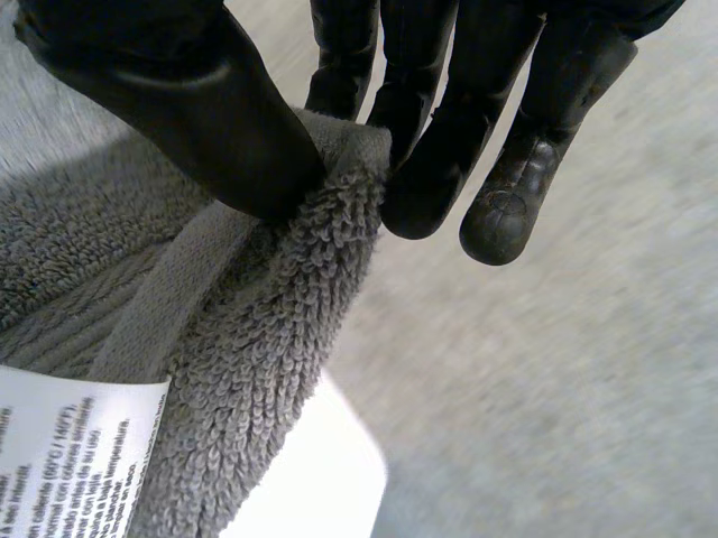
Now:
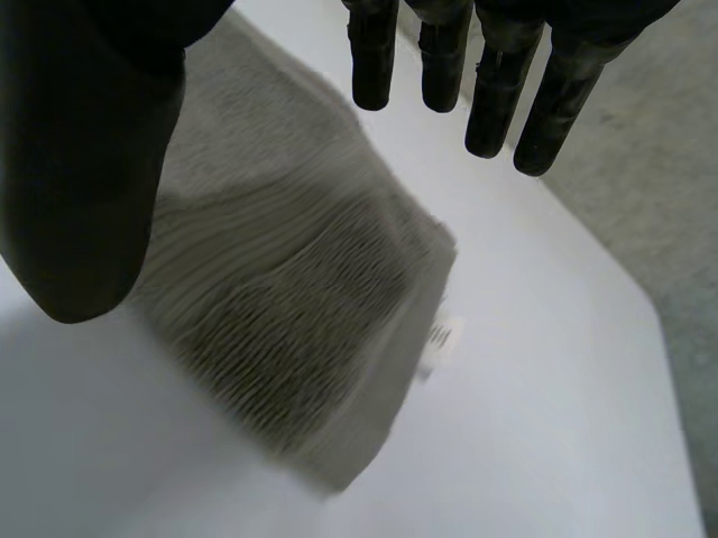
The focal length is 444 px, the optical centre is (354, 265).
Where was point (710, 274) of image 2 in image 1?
[425, 448]
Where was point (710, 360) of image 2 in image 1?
[427, 516]
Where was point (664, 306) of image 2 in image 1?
[397, 470]
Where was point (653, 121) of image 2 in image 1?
[389, 333]
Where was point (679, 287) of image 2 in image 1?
[406, 456]
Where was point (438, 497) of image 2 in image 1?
out of view
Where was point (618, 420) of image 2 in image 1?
out of view
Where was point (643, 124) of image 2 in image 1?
[383, 333]
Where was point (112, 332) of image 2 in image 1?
out of view
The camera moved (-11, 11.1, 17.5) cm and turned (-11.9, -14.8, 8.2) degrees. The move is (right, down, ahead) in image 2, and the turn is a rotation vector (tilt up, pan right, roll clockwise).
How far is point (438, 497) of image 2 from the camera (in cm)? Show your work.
Same point in image 1: out of view, so can't triangulate
Depth by eye ≈ 18.8 cm
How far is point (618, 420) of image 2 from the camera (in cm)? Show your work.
Same point in image 1: out of view, so can't triangulate
Depth by eye ≈ 33.7 cm
